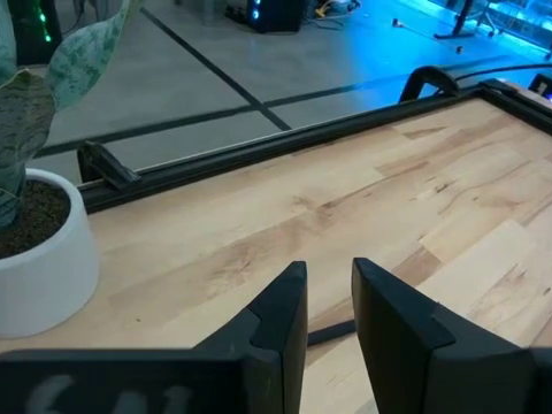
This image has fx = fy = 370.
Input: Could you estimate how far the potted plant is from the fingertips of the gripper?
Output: 8.2 inches
